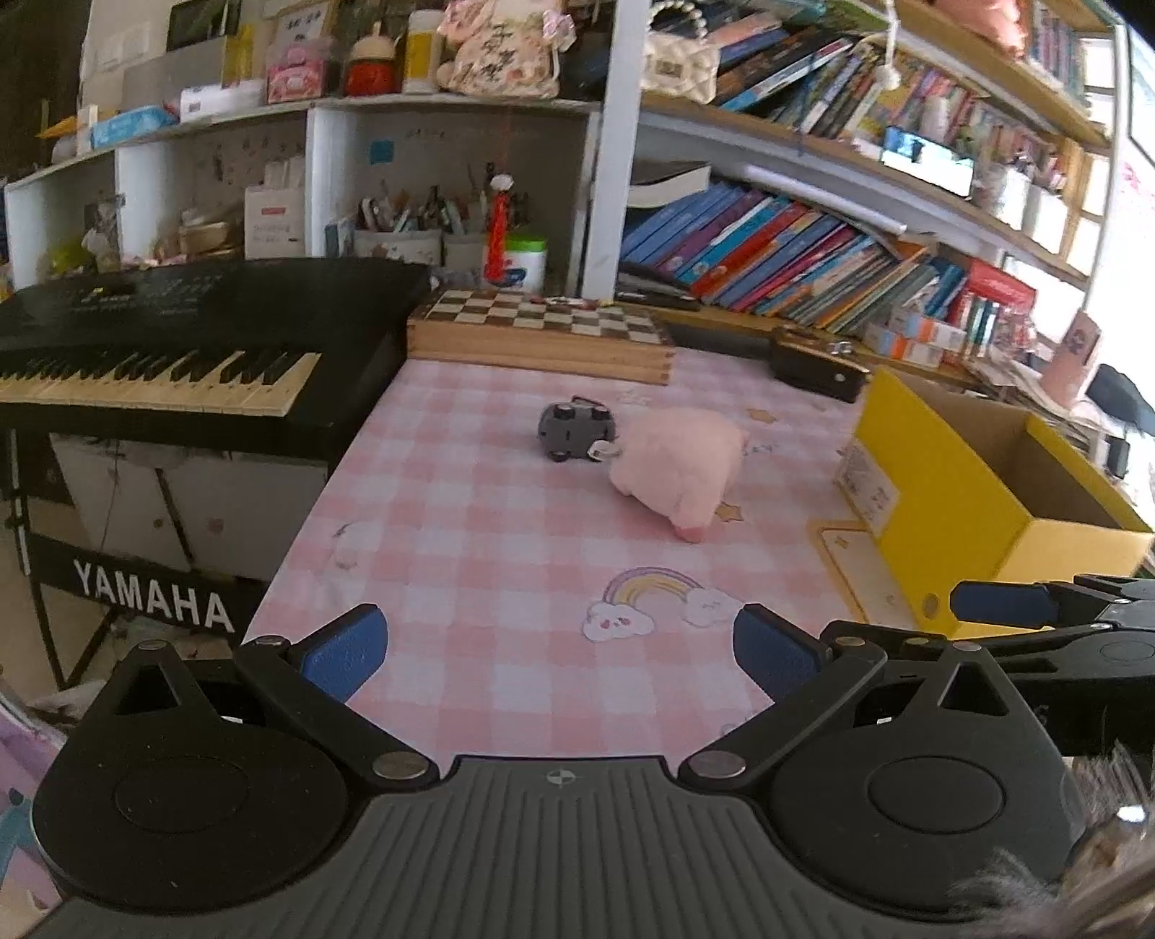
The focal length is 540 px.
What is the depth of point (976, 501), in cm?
26.9
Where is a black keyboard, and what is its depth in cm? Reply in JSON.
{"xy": [181, 347], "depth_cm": 49.8}
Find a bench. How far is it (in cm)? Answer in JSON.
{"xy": [506, 549], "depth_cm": 33.6}
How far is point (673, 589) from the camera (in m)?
0.323
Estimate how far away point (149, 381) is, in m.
0.446
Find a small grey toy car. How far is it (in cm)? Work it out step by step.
Pixel: (574, 430)
Endpoints: (537, 429), (615, 428)
Size in the image = √((615 - 537)² + (429 - 428)²) = 78 px
Physical size ≈ 6.2 cm
Distance from the camera = focal length · physical size / size in the image = 540 · 6.2 / 78 = 42.9 cm
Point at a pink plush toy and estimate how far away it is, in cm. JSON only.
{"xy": [676, 461], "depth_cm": 33.8}
